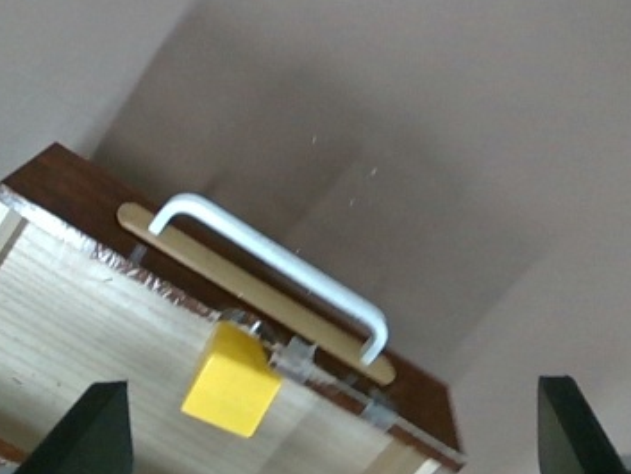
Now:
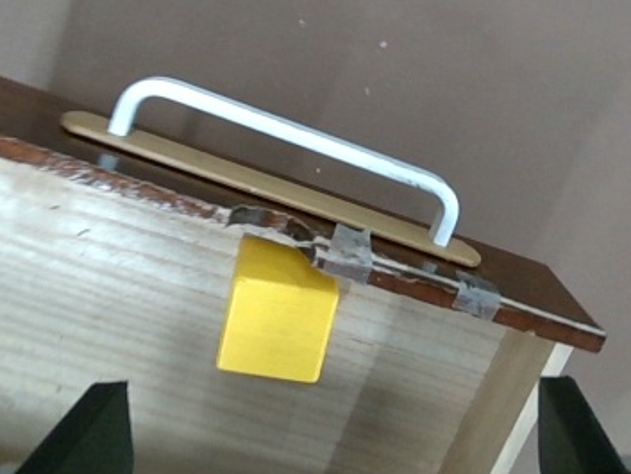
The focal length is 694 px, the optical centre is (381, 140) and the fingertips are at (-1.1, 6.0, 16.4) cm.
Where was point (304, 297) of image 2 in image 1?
[256, 378]
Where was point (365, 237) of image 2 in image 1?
[311, 350]
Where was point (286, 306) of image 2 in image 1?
[242, 381]
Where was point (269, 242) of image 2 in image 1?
[241, 331]
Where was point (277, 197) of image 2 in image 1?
[257, 303]
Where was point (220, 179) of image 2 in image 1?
[219, 282]
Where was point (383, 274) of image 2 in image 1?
[315, 383]
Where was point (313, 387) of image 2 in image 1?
[247, 438]
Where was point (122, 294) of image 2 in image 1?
[124, 329]
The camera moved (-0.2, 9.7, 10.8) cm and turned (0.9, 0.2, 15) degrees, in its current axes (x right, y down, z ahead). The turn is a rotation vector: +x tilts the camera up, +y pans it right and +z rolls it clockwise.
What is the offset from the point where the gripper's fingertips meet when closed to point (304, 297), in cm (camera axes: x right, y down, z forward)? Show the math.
Match in image 1: (256, 378)
Lens distortion: small
With the camera's turn undone = (256, 378) rotated by (-0.9, -0.2, -15) degrees = (321, 415)
Disparity in y = 415 - 297 = 118 px
Pixels from centre = 415 - 140 = 275 px
Depth = (focal length * move down - pixels from centre * move ahead) / disparity = (694 * 9.7 - 275 * 10.8) / 118 = (6731.8 - 2970) / 118 = 3761.8 / 118 = 31.9 cm
Right of the camera = (x - centre x) * depth / focal length = (304 - 381) * 31.9 / 694 = -3.5 cm
Down from the camera = (y - centre y) * depth / focal length = (297 - 140) * 31.9 / 694 = 7.2 cm
Offset = (right, down, depth) - fingertips = (-3.5, 7.2, 31.9) - (-1.1, 6.0, 16.4) = (-2.4, 1.2, 15.5) cm
If I closed now, would that point be between the fingertips? no
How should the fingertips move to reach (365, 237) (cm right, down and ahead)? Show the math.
Match in image 1: (311, 350)
Lens distortion: small
With the camera's turn undone = (311, 350) rotated by (-0.9, -0.2, -15) degrees = (367, 373)
Disparity in y = 373 - 237 = 136 px
Pixels from centre = 373 - 140 = 233 px
Depth = (focal length * move down - pixels from centre * move ahead) / disparity = (694 * 9.7 - 233 * 10.8) / 136 = (6731.8 - 2516.4) / 136 = 4215.4 / 136 = 31.0 cm
Right of the camera = (x - centre x) * depth / focal length = (365 - 381) * 31.0 / 694 = -0.7 cm
Down from the camera = (y - centre y) * depth / focal length = (237 - 140) * 31.0 / 694 = 4.3 cm
Offset = (right, down, depth) - fingertips = (-0.7, 4.3, 31.0) - (-1.1, 6.0, 16.4) = (0.4, -1.7, 14.6) cm
If I closed now, would that point be between the fingertips? no
